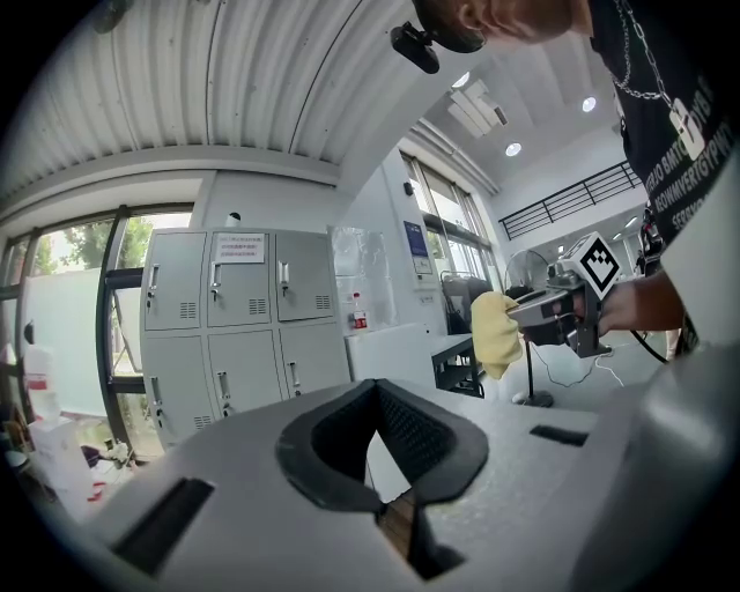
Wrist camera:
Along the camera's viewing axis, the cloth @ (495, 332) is 7.6 in out.
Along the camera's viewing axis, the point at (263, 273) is 27.8 in out.
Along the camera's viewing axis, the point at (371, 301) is 42.1 in out.
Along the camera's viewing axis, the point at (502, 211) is 191.5 in out.
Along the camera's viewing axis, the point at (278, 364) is 25.8 in out.
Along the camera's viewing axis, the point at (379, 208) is 73.4 in out.
